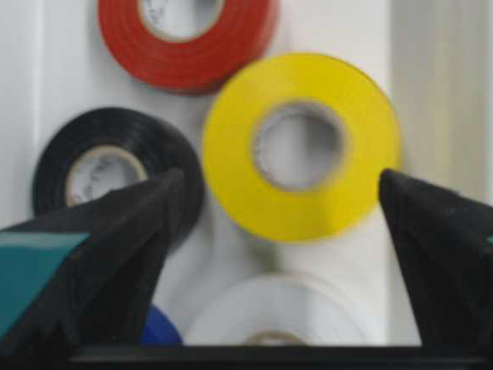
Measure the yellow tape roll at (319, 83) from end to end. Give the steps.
True size ≈ 7.3 cm
Edges: (203, 147), (399, 147)
Size in pixels = 399 − 203 = 196 px
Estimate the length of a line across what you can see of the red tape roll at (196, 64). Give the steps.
True size ≈ 7.1 cm
Edges: (101, 26), (275, 26)
Size in pixels = 275 − 101 = 174 px
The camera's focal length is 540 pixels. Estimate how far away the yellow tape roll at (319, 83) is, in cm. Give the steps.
Distance from the camera = focal length × true size / size in pixels = 540 × 7.3 / 196 = 20.1 cm
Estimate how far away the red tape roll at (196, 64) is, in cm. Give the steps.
Distance from the camera = focal length × true size / size in pixels = 540 × 7.1 / 174 = 22.0 cm
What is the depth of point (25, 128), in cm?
24.5
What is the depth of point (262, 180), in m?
0.21
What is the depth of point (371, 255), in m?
0.22
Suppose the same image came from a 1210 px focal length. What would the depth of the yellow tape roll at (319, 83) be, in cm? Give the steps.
Distance from the camera = focal length × true size / size in pixels = 1210 × 7.3 / 196 = 45.1 cm
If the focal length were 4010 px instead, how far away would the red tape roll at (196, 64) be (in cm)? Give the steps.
Distance from the camera = focal length × true size / size in pixels = 4010 × 7.1 / 174 = 163.6 cm
